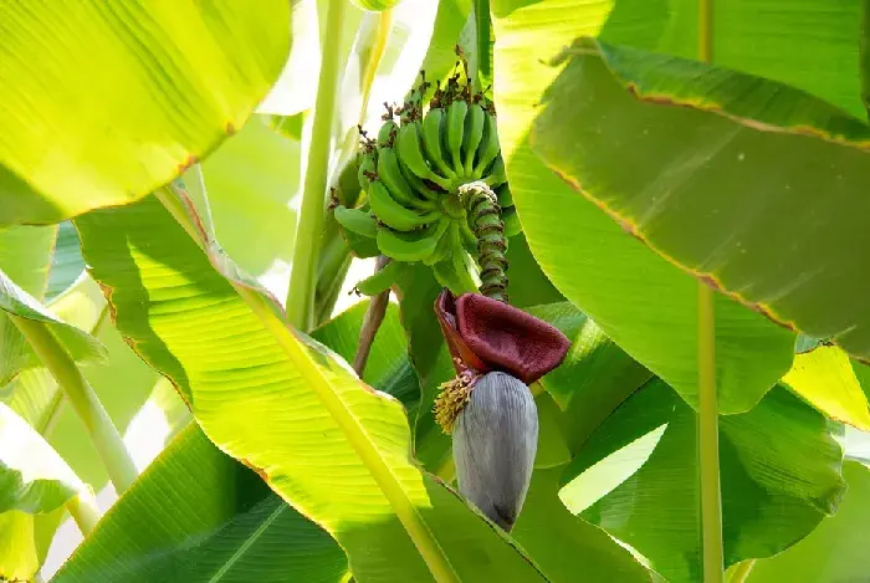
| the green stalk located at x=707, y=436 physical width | 0.1 ft |
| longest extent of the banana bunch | 1.1 ft |
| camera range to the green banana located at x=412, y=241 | 6.9 ft |
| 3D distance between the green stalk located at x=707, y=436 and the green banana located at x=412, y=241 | 1.8 ft |
